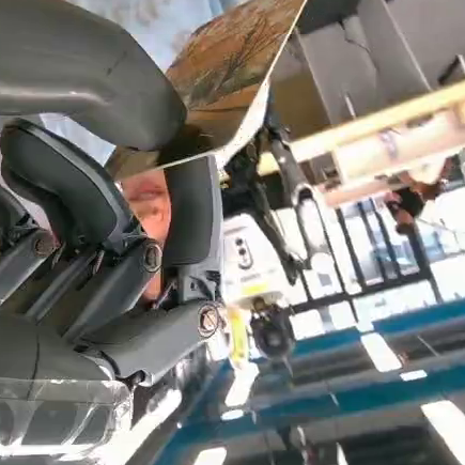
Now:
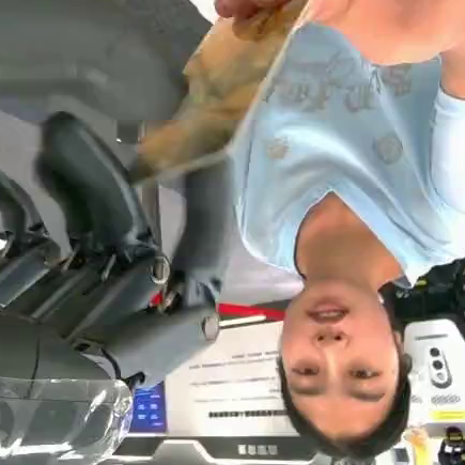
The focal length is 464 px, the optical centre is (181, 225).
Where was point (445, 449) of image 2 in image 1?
[254, 316]
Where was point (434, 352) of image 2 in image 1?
[239, 242]
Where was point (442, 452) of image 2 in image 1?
[252, 319]
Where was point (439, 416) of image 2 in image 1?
[247, 291]
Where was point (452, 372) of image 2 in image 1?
[253, 255]
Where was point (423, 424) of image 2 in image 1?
[236, 301]
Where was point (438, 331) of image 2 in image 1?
[240, 225]
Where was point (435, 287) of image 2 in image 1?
[235, 188]
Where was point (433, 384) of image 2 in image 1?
[240, 267]
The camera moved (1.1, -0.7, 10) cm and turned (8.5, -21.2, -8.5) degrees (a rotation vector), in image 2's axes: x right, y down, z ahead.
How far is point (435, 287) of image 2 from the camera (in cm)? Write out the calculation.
In image 1: (235, 188)
Lens distortion: small
With the camera's turn undone = (235, 188) rotated by (-8.5, 21.2, 8.5) degrees = (426, 281)
Shift in x = 426 - 435 = -9 px, too small to triangulate
Estimated depth ≈ 165.6 cm
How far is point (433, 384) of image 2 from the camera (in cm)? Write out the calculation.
In image 1: (240, 267)
Lens distortion: small
With the camera's turn undone = (240, 267) rotated by (-8.5, 21.2, 8.5) degrees = (423, 372)
Shift in y = 372 - 384 = -12 px
Pixels from centre = 372 - 225 = 147 px
Depth = (focal length * move down - pixels from centre * move ahead) / shift = (464 * (-0.7) - 147 * 10) / (-12) = (-324.8 - 1470) / (-12) = -1794.8 / (-12) = 149.6 cm
